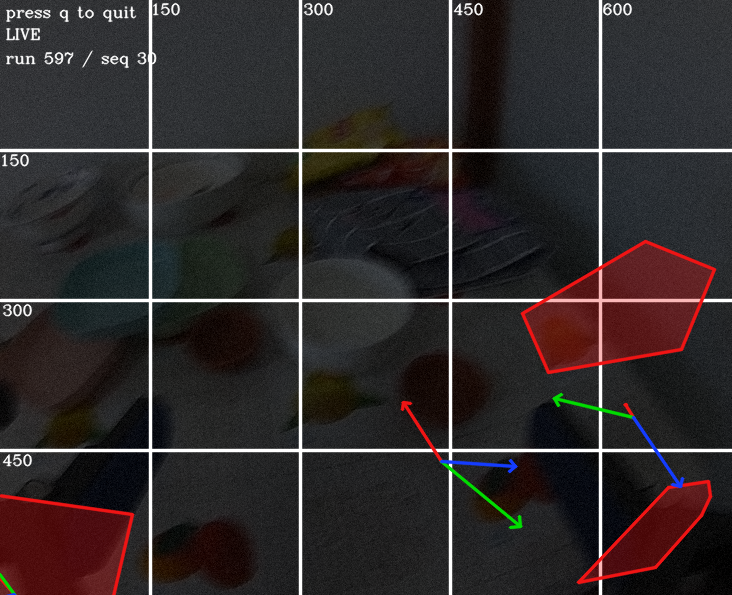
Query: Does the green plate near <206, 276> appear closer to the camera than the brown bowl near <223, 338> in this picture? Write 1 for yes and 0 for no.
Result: 0
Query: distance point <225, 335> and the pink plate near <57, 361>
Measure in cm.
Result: around 19.6cm
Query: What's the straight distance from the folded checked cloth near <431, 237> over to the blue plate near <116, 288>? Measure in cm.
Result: around 36.8cm
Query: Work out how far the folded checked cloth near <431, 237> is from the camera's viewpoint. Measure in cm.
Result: around 49.9cm
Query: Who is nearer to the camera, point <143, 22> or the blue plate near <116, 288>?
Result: the blue plate near <116, 288>
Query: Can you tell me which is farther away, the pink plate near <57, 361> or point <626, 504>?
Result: the pink plate near <57, 361>
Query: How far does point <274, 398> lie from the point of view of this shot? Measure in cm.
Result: around 35.3cm
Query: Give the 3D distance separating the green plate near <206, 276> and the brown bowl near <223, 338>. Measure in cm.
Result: around 12.1cm
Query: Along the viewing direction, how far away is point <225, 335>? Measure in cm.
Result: around 39.1cm
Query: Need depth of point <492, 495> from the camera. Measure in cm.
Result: around 28.3cm
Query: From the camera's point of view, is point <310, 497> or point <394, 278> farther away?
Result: point <394, 278>
